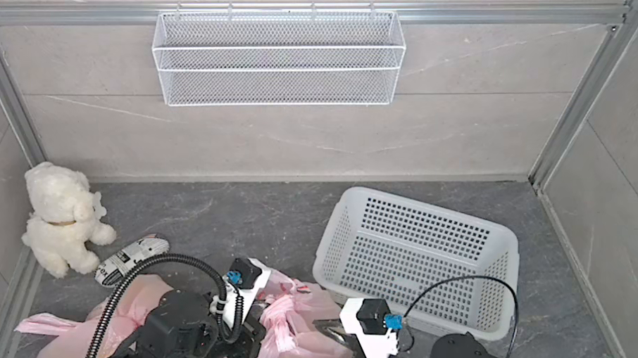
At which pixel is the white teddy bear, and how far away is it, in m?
(63, 228), 0.997 m
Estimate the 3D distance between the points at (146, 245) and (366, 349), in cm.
62.3
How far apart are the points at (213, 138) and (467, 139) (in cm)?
58.5
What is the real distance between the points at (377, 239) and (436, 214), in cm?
13.6
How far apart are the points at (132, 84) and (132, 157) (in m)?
0.210
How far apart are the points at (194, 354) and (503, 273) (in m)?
0.650
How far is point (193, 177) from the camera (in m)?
1.262
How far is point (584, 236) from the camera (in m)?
1.123
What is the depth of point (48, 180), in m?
0.943
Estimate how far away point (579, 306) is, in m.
1.020
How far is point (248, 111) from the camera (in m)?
1.122
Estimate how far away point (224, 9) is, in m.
0.917
